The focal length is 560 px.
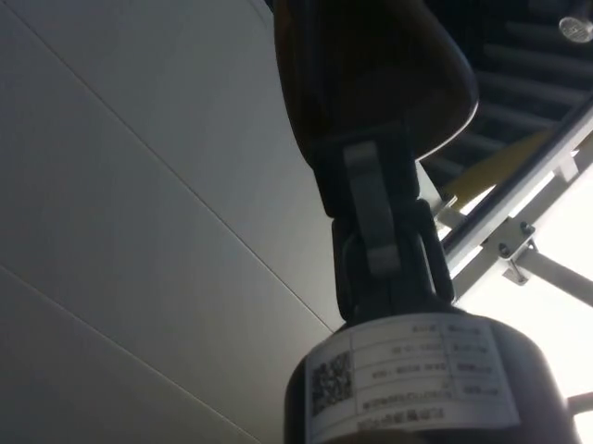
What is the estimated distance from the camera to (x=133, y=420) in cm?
137.8

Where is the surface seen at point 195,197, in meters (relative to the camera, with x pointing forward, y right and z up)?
(1.249, -0.227, 0.077)

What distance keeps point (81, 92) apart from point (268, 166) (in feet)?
1.40

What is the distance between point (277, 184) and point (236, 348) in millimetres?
439

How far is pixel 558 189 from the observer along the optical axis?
1818mm

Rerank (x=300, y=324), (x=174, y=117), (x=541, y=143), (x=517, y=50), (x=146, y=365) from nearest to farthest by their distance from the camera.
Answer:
(x=174, y=117), (x=146, y=365), (x=300, y=324), (x=541, y=143), (x=517, y=50)

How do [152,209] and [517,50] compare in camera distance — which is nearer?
[152,209]

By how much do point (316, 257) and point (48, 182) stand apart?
0.66m

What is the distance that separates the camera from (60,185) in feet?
3.67

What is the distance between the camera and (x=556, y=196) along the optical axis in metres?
1.80

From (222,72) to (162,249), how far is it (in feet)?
1.33

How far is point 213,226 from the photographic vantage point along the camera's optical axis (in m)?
1.29

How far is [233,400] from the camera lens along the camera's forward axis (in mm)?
1499

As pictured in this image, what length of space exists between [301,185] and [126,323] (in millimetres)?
516

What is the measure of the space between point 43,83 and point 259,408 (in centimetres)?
98.3

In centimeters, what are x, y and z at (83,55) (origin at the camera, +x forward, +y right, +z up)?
(105.3, -39.7, 32.7)

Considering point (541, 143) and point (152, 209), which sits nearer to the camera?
point (152, 209)

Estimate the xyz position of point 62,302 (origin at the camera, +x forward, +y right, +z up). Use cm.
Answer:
(119.8, -49.7, -15.0)

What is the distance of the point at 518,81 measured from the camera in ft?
7.33

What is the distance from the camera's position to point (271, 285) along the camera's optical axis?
1.42m

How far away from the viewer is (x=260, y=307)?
4.696 feet

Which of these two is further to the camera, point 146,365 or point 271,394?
point 271,394

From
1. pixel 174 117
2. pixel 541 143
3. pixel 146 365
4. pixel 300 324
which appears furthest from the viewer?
pixel 541 143
